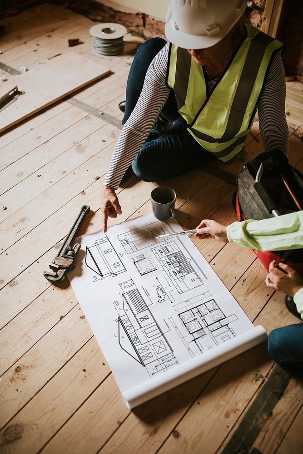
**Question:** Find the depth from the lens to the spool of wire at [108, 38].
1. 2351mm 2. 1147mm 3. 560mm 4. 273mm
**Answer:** 1

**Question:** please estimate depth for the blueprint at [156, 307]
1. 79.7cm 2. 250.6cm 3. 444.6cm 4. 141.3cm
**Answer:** 4

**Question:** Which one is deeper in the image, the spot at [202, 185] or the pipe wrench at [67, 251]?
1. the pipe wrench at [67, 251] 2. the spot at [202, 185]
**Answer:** 2

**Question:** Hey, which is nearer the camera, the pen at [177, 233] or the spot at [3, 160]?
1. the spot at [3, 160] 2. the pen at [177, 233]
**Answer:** 2

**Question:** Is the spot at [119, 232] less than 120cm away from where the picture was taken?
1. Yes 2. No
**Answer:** 2

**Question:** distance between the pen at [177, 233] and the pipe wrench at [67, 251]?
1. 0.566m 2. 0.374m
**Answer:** 2

